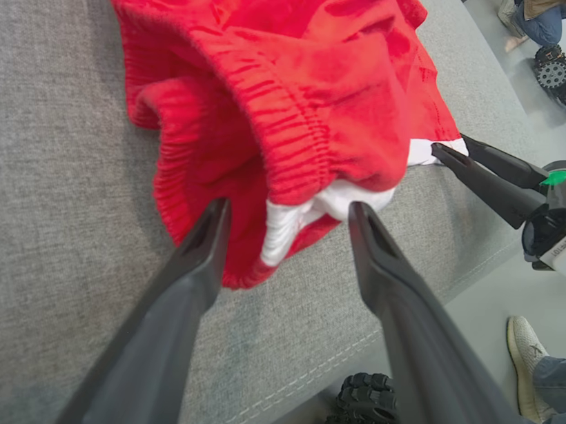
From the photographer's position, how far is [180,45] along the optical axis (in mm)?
103

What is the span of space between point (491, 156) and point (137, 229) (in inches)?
10.57

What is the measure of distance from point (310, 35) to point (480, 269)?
0.24m

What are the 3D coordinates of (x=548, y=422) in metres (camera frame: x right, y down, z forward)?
(0.469, 0.374, 0.590)

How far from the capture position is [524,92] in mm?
1927

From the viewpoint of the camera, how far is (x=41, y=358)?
0.304 ft

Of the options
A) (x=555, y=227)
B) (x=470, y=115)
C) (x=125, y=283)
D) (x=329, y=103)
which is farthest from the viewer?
(x=470, y=115)

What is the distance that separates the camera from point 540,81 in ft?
7.19

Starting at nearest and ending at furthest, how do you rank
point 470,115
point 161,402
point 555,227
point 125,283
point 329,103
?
point 161,402
point 329,103
point 125,283
point 555,227
point 470,115

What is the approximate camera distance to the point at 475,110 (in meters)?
0.35

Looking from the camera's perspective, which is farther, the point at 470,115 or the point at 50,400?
the point at 470,115

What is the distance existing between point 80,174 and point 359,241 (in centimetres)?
8.9

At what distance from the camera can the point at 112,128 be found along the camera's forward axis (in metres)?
0.11

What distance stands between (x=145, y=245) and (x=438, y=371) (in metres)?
0.09

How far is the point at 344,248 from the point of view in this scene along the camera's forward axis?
0.577 ft

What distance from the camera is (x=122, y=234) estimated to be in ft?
0.36

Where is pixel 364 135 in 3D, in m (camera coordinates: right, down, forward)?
(0.023, -0.022, 0.095)

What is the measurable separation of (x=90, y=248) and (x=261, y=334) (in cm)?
7.4

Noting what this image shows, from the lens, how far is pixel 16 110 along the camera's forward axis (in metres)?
0.10

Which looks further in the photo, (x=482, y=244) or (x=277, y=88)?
(x=482, y=244)

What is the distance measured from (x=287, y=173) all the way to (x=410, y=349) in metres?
0.04

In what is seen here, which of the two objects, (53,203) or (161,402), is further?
(53,203)

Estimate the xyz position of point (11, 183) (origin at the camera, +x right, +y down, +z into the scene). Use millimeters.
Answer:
(-78, -8, 93)
